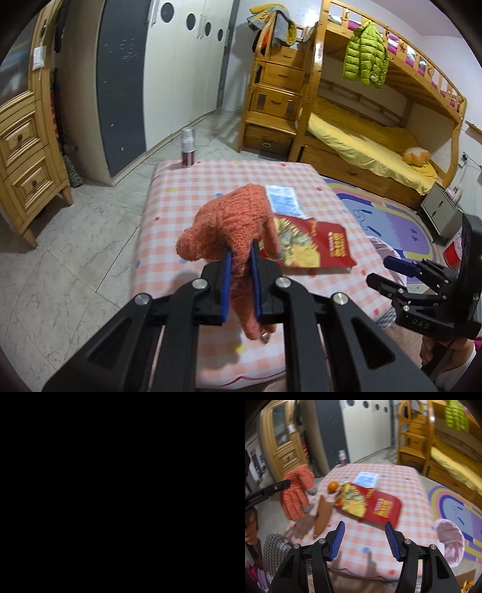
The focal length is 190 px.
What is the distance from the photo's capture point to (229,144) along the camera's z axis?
161.0cm

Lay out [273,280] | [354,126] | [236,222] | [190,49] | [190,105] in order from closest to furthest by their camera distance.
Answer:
[273,280] → [236,222] → [190,49] → [190,105] → [354,126]

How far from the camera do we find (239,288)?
0.107 m

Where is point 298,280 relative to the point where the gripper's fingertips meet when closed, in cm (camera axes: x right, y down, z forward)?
(8.9, 8.1, 12.5)

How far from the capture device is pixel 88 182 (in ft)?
3.133

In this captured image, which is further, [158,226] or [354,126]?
[354,126]

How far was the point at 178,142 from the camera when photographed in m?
1.530

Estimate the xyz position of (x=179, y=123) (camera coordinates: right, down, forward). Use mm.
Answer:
(-574, -757, 1571)

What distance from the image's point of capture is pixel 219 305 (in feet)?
0.219

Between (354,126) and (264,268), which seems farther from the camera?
(354,126)

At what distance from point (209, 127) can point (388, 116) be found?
2.769 m

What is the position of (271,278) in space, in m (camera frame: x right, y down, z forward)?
(0.014, 0.035, 0.081)

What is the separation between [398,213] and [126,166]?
2239mm

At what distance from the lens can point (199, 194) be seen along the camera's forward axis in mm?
375

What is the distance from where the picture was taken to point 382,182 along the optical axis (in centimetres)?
131.1

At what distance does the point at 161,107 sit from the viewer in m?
1.193

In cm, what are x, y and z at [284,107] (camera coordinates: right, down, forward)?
(40.6, -88.4, 149.4)

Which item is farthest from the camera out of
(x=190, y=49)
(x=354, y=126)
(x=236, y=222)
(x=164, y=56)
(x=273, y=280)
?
(x=354, y=126)

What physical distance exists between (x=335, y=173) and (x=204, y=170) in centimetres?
131.4

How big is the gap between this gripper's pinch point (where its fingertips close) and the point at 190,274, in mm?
146

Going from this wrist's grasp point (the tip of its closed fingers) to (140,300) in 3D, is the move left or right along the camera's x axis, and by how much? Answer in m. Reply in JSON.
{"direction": "left", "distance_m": 0.040}

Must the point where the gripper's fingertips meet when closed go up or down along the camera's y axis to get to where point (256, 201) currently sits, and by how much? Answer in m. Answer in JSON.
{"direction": "up", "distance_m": 0.037}

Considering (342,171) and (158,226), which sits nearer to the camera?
(158,226)

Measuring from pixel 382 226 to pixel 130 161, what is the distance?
183.7 centimetres

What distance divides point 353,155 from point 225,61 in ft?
6.949

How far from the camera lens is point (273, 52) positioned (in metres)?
1.658

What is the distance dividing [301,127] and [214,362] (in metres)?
1.436
